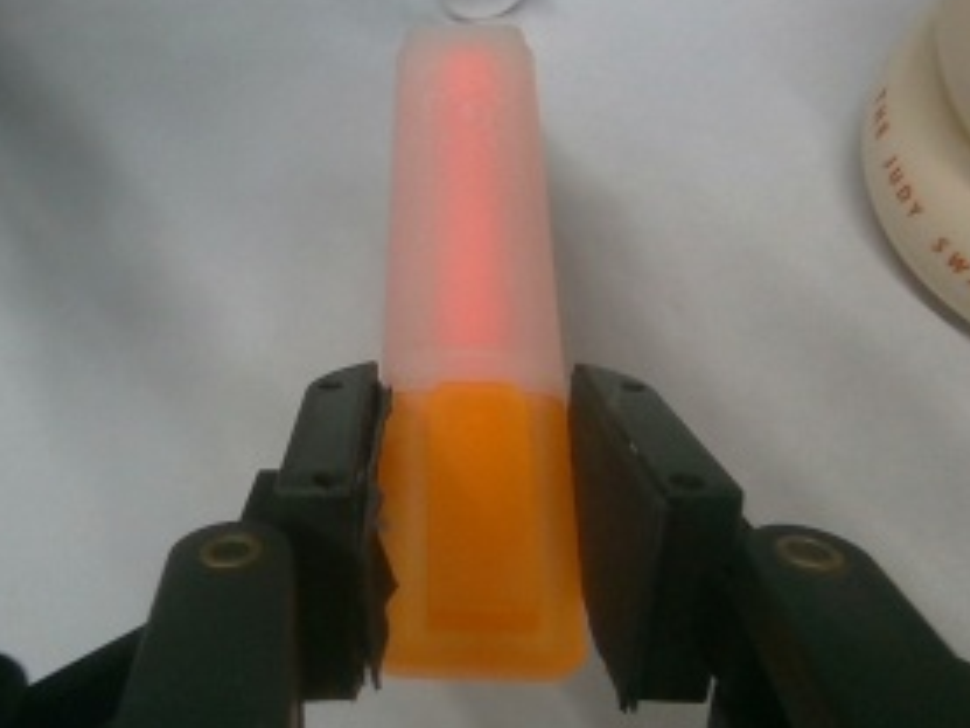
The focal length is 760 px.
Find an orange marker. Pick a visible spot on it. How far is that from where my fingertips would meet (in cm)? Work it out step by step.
Where the fingertips would meet: pixel (458, 435), depth: about 11.2 cm
Orange marker: pixel (474, 463), depth: about 8.1 cm
Ahead = object depth - fingertip depth = 8.1 - 11.2 = -3.1 cm
Right of the fingertips: about -0.1 cm
Down from the fingertips: about 0.1 cm
Distance = sqrt(ahead^2 + right^2 + down^2) = sqrt((-3.1)^2 + (-0.1)^2 + 0.1^2) = 3.1 cm
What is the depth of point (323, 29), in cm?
21.6
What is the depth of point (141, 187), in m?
0.204
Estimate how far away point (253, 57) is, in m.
0.216
